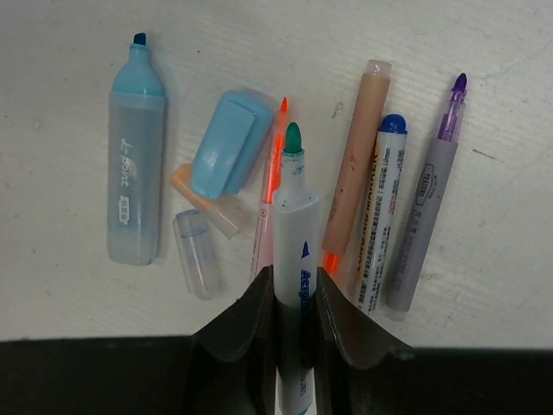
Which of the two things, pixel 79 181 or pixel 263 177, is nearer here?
pixel 263 177

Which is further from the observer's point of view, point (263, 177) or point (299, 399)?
point (263, 177)

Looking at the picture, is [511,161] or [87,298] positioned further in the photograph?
[87,298]

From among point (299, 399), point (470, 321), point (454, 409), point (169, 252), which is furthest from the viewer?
point (169, 252)

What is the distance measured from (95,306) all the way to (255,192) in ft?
0.359

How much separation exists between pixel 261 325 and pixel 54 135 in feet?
0.509

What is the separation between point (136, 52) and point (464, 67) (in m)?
0.135

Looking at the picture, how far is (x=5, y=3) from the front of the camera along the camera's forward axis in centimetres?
18.1

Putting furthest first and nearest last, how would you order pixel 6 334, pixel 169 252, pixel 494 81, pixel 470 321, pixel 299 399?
pixel 6 334
pixel 169 252
pixel 470 321
pixel 494 81
pixel 299 399

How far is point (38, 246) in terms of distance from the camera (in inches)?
8.11

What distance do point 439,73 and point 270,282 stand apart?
0.350 ft

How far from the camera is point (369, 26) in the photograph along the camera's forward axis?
0.153m

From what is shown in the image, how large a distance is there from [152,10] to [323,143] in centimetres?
9.3

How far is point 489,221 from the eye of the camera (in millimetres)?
159

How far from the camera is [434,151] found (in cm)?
15.1

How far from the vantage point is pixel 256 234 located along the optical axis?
0.588ft

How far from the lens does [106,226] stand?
0.642 ft

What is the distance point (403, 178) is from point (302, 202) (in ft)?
0.229

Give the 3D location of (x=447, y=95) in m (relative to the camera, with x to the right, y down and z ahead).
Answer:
(0.070, -0.046, 0.152)

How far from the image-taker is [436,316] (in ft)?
0.566

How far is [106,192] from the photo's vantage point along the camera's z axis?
0.630 feet

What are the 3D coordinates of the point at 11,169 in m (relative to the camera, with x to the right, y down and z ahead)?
(-0.133, -0.019, 0.199)

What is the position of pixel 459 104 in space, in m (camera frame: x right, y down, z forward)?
(0.071, -0.040, 0.146)
